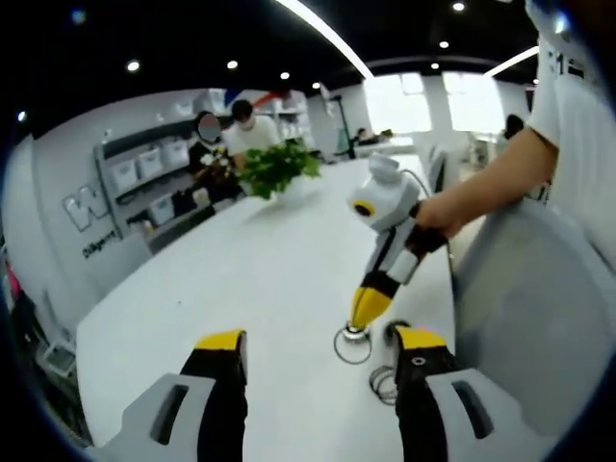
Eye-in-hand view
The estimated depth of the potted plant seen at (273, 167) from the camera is 787 millimeters.
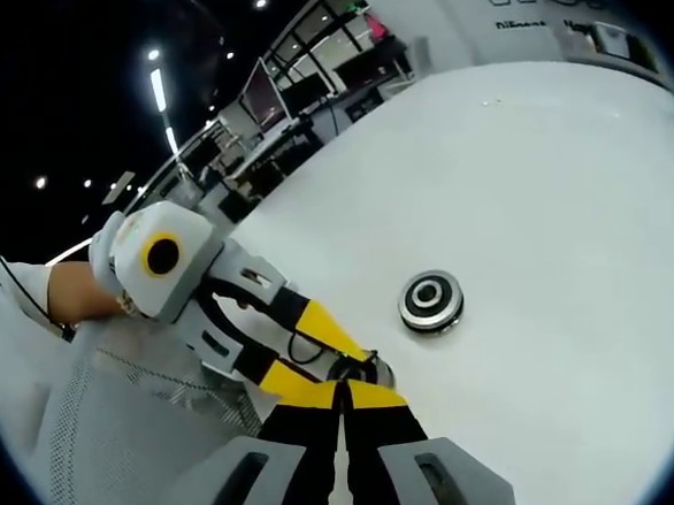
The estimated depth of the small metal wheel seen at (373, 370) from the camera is 126 millimeters.
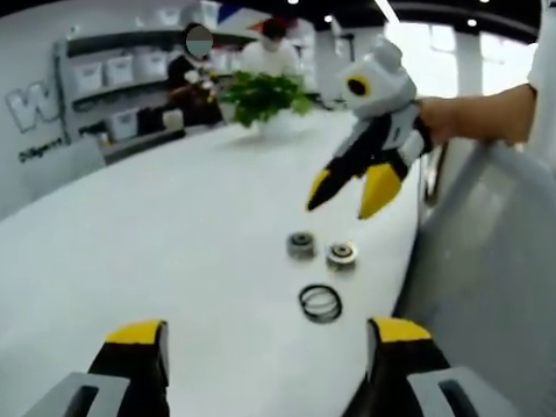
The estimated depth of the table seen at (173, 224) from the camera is 434 millimeters.
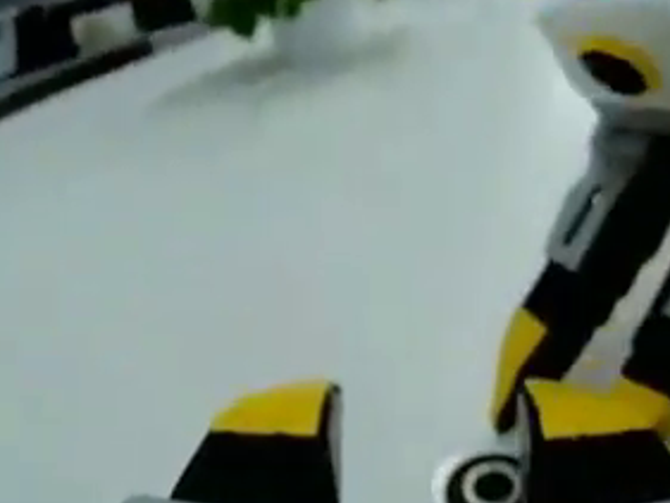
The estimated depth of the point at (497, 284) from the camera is 263 millimeters.
